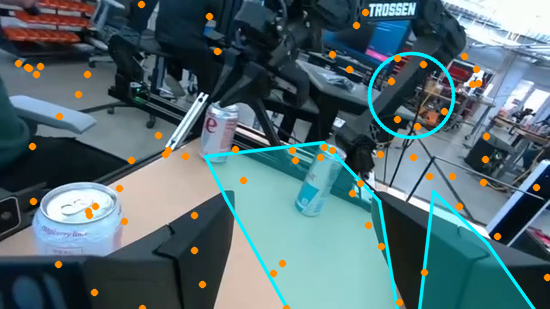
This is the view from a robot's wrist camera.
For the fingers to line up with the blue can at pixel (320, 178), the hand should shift 2.7 inches right.
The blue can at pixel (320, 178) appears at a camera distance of 20.5 inches.
